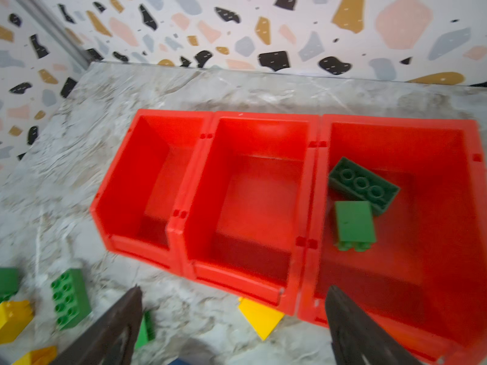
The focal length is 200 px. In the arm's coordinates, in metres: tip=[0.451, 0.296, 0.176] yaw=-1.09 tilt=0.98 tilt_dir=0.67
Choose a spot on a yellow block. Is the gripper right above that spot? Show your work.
Yellow block: at (9, 318)
Where the gripper would land: (265, 295)
Offset right in the image ≈ -0.346 m
Offset up in the image ≈ -0.024 m
Image right, in the arm's axes = (cos(yaw), sin(yaw)) = (cos(-1.09), sin(-1.09)) = (0.462, -0.887)
Image up, in the arm's axes = (-sin(yaw), cos(yaw)) = (0.887, 0.462)
Move = offset right × image right + offset up × image up = -0.346 × (0.462, -0.887) + (-0.024) × (0.887, 0.462) = (-0.181, 0.296) m
Target = tip + move = (0.451, 0.296) + (-0.181, 0.296) = (0.270, 0.592) m
Length of the move = √((-0.181)² + 0.296²) = 0.347 m
Lined up (within 0.02 m)? 0.347 ≥ 0.02, so no
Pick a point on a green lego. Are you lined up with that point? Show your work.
Green lego: at (354, 222)
Where the gripper would land: (265, 295)
Offset right in the image ≈ 0.091 m
Offset up in the image ≈ 0.058 m
Image right, in the arm's axes = (cos(yaw), sin(yaw)) = (cos(-1.09), sin(-1.09)) = (0.462, -0.887)
Image up, in the arm's axes = (-sin(yaw), cos(yaw)) = (0.887, 0.462)
Move = offset right × image right + offset up × image up = 0.091 × (0.462, -0.887) + 0.058 × (0.887, 0.462) = (0.093, -0.054) m
Target = tip + move = (0.451, 0.296) + (0.093, -0.054) = (0.544, 0.242) m
Length of the move = √(0.093² + (-0.054)²) = 0.108 m
Lined up (within 0.02 m)? 0.108 ≥ 0.02, so no
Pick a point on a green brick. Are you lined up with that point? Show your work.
Green brick: at (72, 308)
Where the gripper would land: (265, 295)
Offset right in the image ≈ -0.251 m
Offset up in the image ≈ -0.012 m
Image right, in the arm's axes = (cos(yaw), sin(yaw)) = (cos(-1.09), sin(-1.09)) = (0.462, -0.887)
Image up, in the arm's axes = (-sin(yaw), cos(yaw)) = (0.887, 0.462)
Move = offset right × image right + offset up × image up = -0.251 × (0.462, -0.887) + (-0.012) × (0.887, 0.462) = (-0.127, 0.217) m
Target = tip + move = (0.451, 0.296) + (-0.127, 0.217) = (0.324, 0.513) m
Length of the move = √((-0.127)² + 0.217²) = 0.251 m
Lined up (within 0.02 m)? 0.251 ≥ 0.02, so no
